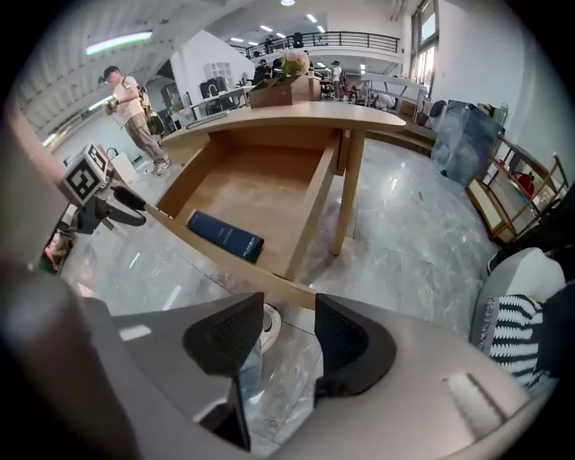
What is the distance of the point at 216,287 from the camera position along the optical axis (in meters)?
0.45

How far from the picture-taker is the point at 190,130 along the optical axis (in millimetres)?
290

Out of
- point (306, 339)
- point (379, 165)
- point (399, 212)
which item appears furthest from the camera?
point (379, 165)

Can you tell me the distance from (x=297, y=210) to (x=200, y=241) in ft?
0.52

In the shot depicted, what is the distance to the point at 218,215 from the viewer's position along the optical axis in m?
0.26

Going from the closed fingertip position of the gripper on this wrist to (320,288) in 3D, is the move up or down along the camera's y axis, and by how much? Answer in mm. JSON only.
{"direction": "down", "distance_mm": 156}

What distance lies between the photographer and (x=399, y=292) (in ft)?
1.24

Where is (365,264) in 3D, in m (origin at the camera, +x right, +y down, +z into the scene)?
(0.287, 0.142, 0.461)

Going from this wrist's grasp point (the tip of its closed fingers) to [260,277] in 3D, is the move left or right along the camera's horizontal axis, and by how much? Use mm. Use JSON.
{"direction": "left", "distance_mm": 22}

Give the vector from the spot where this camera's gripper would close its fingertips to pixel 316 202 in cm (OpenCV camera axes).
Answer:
(4.3, -8.5, 6.5)

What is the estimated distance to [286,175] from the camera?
0.27 m

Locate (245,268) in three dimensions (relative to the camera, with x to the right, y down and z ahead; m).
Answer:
(-0.048, 0.045, 0.140)

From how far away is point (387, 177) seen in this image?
32.17 inches

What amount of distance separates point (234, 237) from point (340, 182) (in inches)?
30.14

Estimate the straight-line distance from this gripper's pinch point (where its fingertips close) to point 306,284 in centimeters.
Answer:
37.0

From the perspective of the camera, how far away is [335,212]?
63.9 centimetres

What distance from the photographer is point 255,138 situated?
322 millimetres

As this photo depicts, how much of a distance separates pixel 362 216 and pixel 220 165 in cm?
62.6

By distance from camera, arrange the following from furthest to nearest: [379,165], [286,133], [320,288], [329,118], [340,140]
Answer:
1. [379,165]
2. [320,288]
3. [286,133]
4. [340,140]
5. [329,118]

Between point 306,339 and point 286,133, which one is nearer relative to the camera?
point 286,133

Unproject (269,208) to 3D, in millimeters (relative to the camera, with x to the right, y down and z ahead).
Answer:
(-36, -33, 244)

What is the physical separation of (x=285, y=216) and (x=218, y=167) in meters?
0.26

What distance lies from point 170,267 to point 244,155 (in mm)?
615

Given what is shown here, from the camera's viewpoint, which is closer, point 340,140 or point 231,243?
point 231,243

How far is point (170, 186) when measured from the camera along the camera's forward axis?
250 mm

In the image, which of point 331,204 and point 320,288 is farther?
point 331,204

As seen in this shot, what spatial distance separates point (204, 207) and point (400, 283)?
2.195ft
